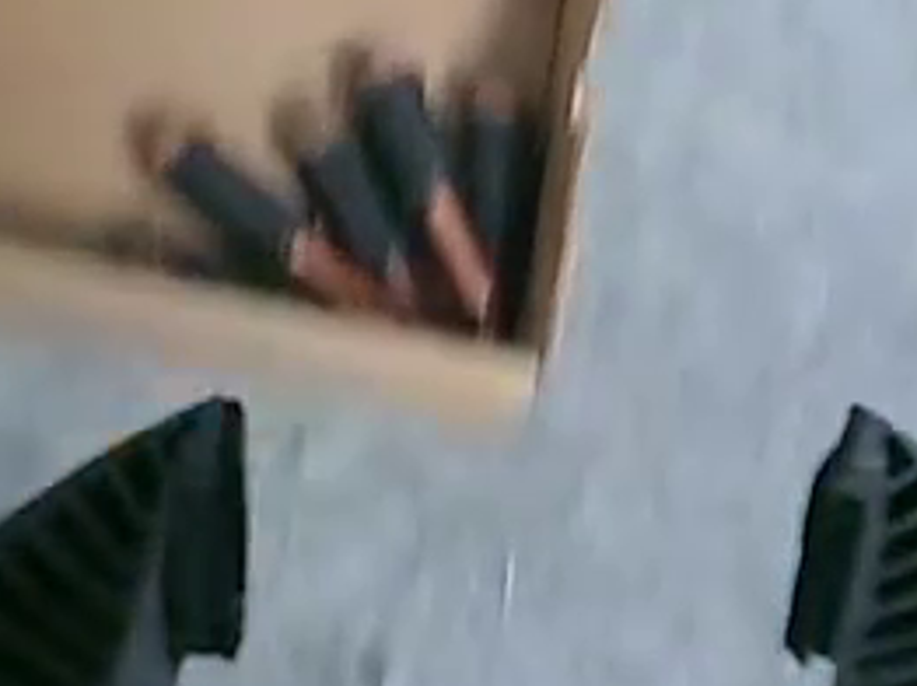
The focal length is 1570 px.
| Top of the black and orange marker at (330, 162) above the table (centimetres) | 2 |
